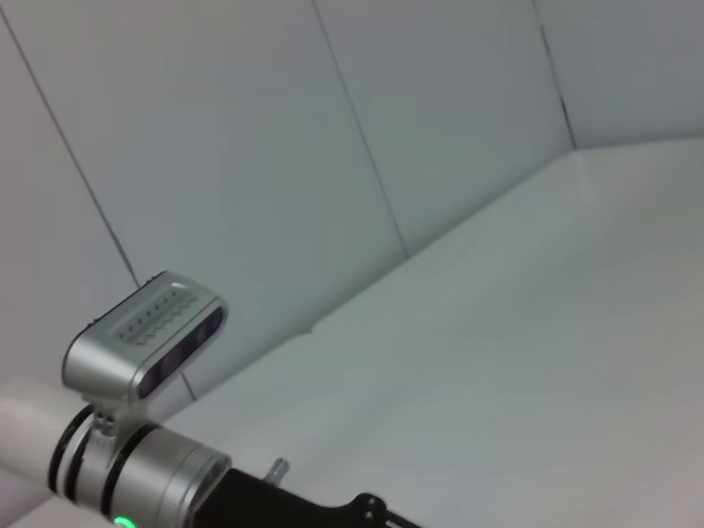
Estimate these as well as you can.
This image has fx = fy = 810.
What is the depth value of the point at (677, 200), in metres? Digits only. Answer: 1.004
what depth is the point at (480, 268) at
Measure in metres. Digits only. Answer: 1.051
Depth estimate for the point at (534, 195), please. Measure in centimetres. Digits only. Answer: 123.6
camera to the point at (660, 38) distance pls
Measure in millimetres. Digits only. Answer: 1155
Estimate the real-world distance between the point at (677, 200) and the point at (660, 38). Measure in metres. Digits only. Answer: 0.284
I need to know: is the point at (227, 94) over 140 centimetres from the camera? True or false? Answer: False
